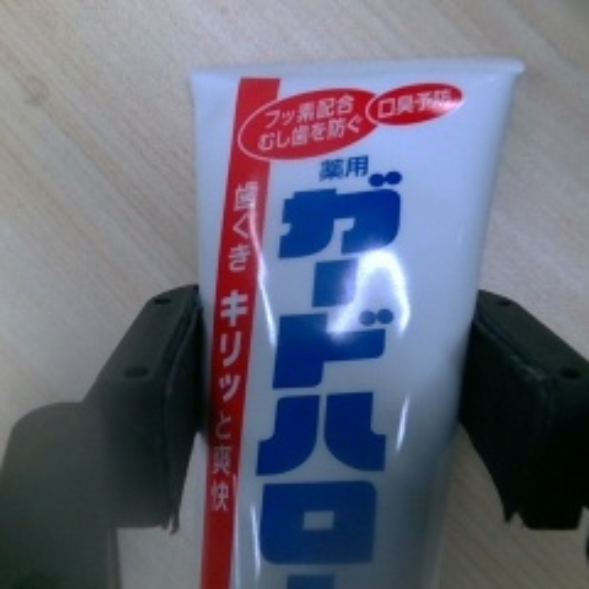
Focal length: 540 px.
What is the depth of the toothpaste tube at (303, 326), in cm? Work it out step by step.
Physical span ≈ 3.9 cm
Endpoints: (207, 328), (469, 323)
Span in the image = √((469 − 207)² + (328 − 323)²) = 262 px
Depth = focal length × physical span ÷ span in the image = 540 × 3.9 ÷ 262 = 8.0 cm
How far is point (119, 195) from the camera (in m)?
0.112
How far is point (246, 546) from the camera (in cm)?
7.6
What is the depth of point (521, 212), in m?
0.107
